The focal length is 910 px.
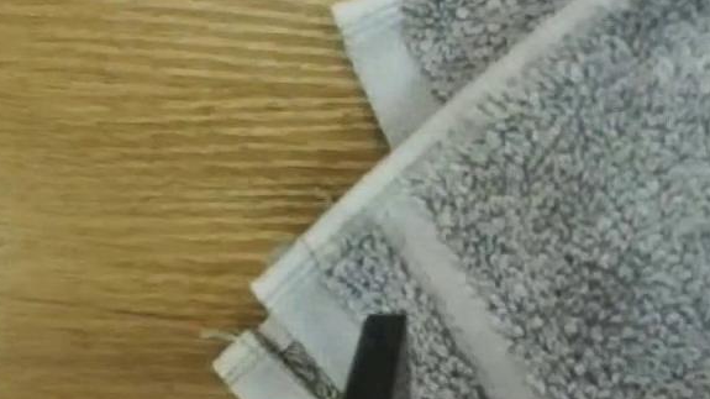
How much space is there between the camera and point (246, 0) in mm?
203

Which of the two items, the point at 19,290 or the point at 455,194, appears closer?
the point at 455,194

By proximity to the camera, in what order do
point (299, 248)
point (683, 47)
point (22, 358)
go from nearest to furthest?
point (683, 47)
point (299, 248)
point (22, 358)

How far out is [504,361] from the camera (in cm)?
19.6

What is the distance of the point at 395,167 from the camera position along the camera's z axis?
19.9cm

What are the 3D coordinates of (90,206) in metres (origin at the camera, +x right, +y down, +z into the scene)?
(-0.058, 0.002, 0.218)

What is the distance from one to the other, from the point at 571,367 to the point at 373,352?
0.072m

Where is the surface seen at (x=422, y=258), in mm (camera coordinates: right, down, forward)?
(15, 13, 199)

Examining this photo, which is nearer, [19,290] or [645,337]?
[645,337]

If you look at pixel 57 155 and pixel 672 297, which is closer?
pixel 672 297

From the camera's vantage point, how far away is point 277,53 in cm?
20.3

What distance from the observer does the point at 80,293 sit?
8.71 inches

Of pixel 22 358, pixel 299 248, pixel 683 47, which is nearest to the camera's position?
pixel 683 47

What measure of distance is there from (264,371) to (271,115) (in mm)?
58

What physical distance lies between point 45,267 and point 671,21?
0.151 metres

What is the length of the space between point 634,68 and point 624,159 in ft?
0.064

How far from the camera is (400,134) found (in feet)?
0.658

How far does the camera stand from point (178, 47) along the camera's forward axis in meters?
0.208

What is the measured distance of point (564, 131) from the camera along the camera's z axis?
19.2 centimetres

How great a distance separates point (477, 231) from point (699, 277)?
50 mm

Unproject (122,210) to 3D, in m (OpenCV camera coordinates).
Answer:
(-0.051, 0.003, 0.216)

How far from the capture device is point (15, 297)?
225mm

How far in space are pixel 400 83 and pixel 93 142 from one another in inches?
2.78
